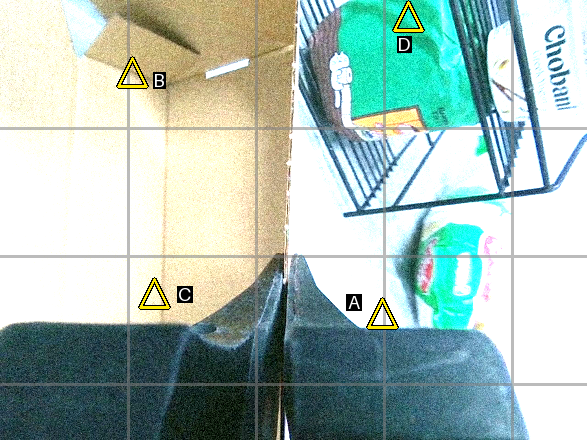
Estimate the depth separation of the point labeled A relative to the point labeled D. Close to 0.142 m.
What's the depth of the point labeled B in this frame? I'd say 0.206 m.
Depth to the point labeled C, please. Roughly 0.209 m.
